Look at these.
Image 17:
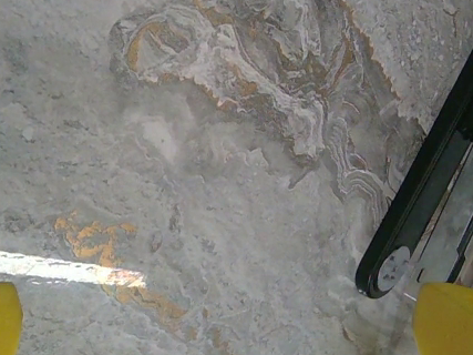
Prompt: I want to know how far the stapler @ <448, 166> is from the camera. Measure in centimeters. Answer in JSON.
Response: {"result_cm": 23.6}

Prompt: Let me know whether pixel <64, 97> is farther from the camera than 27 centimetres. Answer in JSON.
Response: {"result": false}

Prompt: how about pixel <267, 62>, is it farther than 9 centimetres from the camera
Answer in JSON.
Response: {"result": true}

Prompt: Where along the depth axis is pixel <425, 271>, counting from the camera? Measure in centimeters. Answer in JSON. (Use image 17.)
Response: {"result_cm": 23.4}

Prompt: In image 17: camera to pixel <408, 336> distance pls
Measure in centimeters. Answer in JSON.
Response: {"result_cm": 32.8}

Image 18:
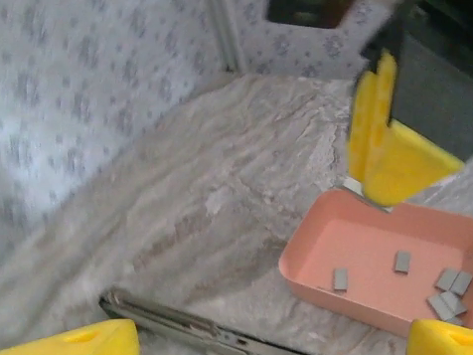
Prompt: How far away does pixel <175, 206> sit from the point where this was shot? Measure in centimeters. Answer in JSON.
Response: {"result_cm": 55.3}

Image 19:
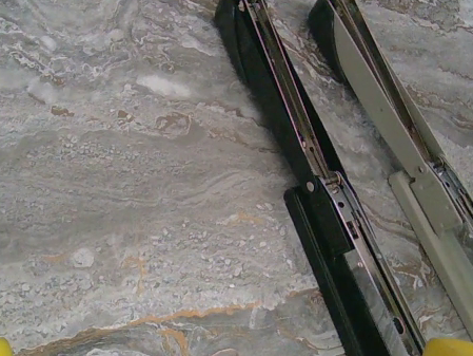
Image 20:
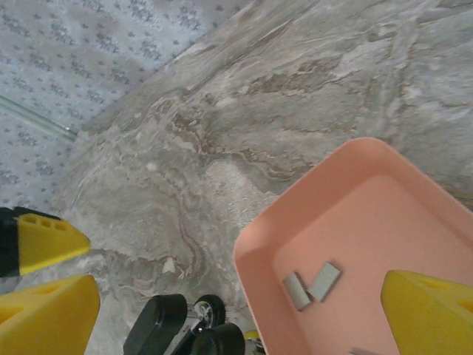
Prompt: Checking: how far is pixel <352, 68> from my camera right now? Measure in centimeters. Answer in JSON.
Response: {"result_cm": 27.2}

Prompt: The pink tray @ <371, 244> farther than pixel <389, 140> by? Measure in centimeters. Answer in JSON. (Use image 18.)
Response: {"result_cm": 26.3}

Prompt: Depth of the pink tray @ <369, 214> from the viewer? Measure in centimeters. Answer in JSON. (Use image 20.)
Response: {"result_cm": 20.4}

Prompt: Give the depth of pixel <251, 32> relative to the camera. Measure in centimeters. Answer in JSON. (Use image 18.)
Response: {"result_cm": 84.8}

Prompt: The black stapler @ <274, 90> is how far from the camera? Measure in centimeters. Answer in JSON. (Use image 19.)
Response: {"result_cm": 25.1}

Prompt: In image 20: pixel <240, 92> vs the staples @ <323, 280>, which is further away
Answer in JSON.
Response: {"result": "pixel <240, 92>"}

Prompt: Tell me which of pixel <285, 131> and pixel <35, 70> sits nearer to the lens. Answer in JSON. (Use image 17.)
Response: {"result": "pixel <35, 70>"}

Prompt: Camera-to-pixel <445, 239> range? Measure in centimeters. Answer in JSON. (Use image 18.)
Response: {"result_cm": 38.7}

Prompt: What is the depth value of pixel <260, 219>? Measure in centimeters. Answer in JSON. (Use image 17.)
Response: {"result_cm": 18.1}

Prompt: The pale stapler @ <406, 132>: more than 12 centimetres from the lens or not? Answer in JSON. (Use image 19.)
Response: {"result": true}

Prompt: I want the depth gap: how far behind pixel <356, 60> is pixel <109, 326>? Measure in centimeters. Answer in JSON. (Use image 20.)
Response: {"result_cm": 7.6}

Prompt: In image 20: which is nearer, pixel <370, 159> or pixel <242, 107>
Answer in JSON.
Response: {"result": "pixel <370, 159>"}

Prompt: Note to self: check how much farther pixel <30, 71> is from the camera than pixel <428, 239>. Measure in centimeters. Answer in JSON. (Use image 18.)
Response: {"result_cm": 16.7}

